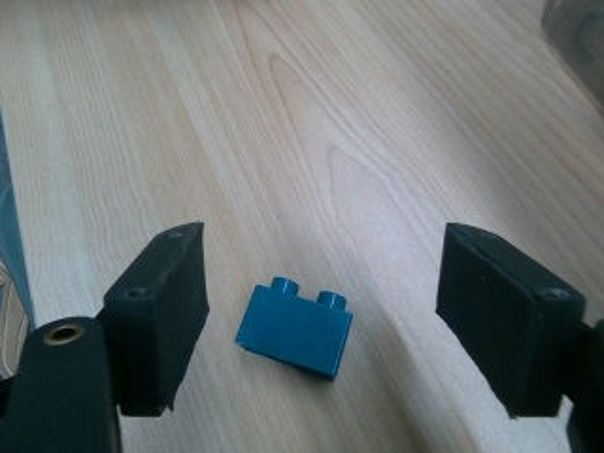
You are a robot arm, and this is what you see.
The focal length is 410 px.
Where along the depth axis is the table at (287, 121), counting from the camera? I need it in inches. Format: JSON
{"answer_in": 6.9}
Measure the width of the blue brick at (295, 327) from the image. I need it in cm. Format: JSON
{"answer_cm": 2.0}
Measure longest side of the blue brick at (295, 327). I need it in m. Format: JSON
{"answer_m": 0.031}
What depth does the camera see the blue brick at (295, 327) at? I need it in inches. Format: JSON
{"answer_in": 4.8}
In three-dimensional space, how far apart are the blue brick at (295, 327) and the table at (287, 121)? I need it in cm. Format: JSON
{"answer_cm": 9.1}
